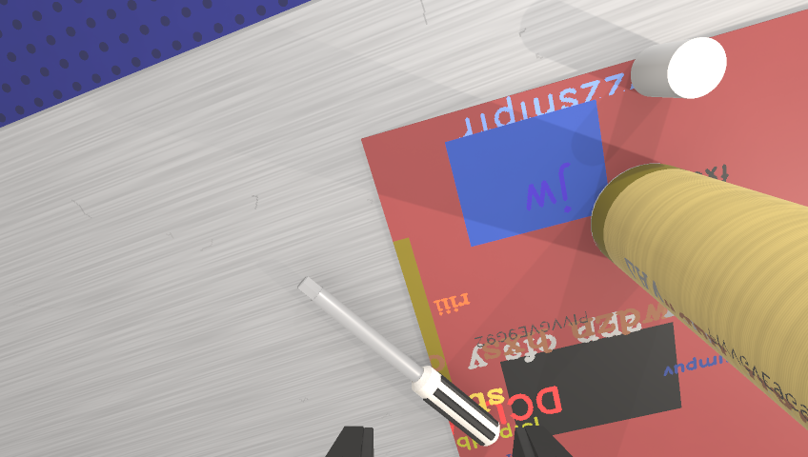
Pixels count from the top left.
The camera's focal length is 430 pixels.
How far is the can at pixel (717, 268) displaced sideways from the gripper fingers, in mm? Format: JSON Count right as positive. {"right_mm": 85}
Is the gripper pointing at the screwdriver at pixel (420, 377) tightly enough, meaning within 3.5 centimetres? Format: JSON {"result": false}
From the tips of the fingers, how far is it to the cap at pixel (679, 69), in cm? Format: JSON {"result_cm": 16.3}
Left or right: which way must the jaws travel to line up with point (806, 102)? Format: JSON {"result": "right"}
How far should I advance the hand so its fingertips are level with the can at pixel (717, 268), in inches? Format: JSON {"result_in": 1.6}
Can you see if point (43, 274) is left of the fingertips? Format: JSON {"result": true}
